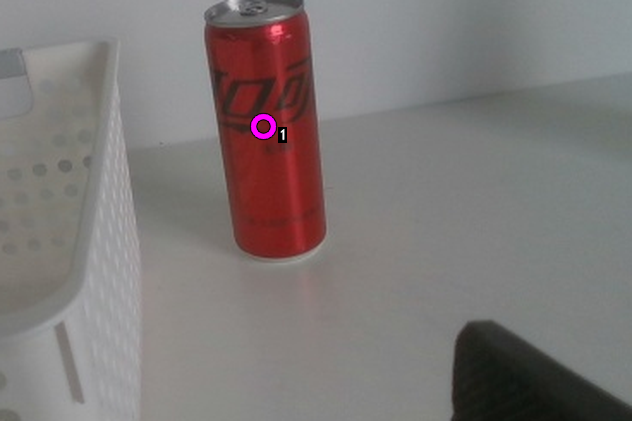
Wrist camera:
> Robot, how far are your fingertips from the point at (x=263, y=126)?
29.7 centimetres.
